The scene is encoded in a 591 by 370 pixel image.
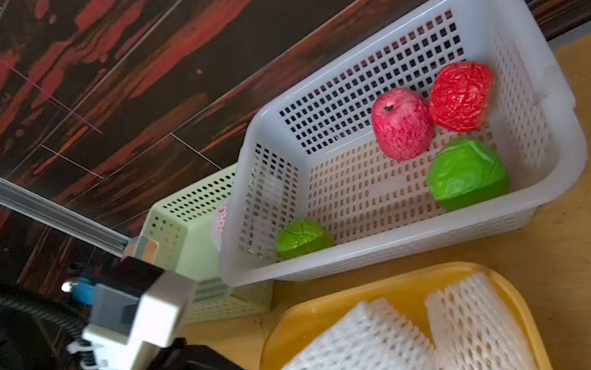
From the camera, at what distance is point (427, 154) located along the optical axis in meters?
0.39

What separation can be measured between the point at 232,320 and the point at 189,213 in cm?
23.9

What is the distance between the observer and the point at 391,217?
0.38 m

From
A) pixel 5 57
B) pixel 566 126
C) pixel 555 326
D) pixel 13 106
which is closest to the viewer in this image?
pixel 566 126

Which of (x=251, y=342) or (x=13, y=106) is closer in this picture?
(x=251, y=342)

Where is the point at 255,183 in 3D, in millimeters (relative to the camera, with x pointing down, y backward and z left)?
(1, -455, 53)

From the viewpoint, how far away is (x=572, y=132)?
0.20 m

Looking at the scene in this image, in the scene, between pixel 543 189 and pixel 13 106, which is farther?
pixel 13 106

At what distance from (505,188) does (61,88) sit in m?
0.59

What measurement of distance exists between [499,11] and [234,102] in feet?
1.13

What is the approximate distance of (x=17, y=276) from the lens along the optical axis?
73.2cm

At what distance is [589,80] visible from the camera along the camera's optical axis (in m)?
0.32

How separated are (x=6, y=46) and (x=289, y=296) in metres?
0.48

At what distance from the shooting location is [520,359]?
191 millimetres

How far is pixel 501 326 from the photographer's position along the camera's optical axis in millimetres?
202

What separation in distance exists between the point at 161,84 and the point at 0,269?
0.57 meters

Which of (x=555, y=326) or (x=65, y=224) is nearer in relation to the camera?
(x=555, y=326)

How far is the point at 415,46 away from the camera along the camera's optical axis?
39.6 centimetres

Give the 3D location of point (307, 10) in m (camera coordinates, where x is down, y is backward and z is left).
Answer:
(-0.184, -0.394, -0.016)

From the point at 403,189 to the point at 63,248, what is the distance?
829 mm

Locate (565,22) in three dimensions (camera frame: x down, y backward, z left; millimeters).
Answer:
(-173, -372, -311)

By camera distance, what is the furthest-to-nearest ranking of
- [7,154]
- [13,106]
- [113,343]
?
[7,154]
[13,106]
[113,343]

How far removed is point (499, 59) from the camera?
33.0 centimetres
